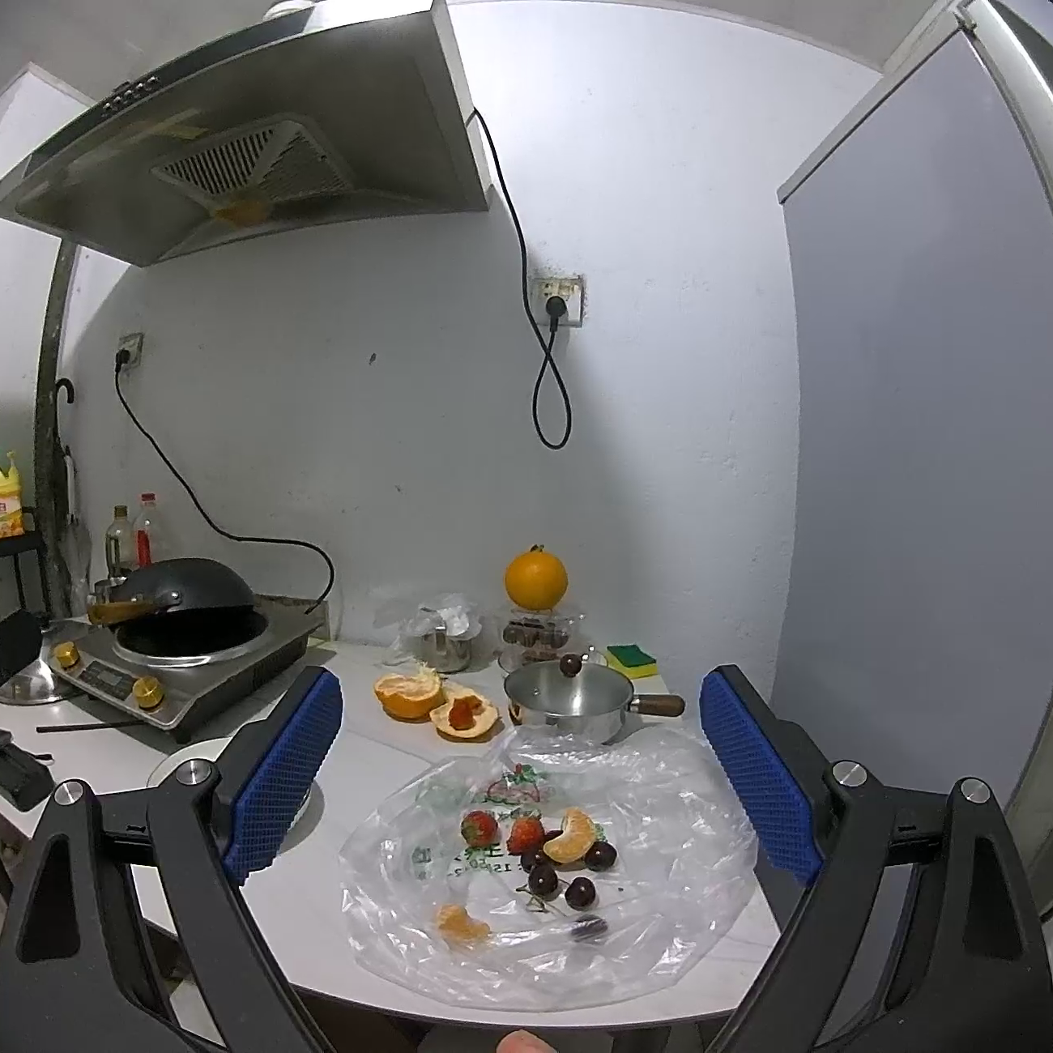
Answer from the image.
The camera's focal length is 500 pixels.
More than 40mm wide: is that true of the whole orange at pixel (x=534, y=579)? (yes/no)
yes
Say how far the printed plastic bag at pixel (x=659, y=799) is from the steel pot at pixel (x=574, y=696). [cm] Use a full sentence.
Going straight from the printed plastic bag at pixel (x=659, y=799) to the steel pot at pixel (x=574, y=696) covers 24.4cm.
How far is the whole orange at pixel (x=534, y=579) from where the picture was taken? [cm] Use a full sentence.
The whole orange at pixel (x=534, y=579) appears at a camera distance of 72.4cm.
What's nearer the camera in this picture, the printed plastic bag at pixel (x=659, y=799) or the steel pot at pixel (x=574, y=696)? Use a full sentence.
Looking at the printed plastic bag at pixel (x=659, y=799) and the steel pot at pixel (x=574, y=696), what sits nearer the lens is the printed plastic bag.
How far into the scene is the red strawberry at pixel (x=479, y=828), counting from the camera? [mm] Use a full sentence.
From where the picture was taken, the red strawberry at pixel (x=479, y=828) is about 395mm away.
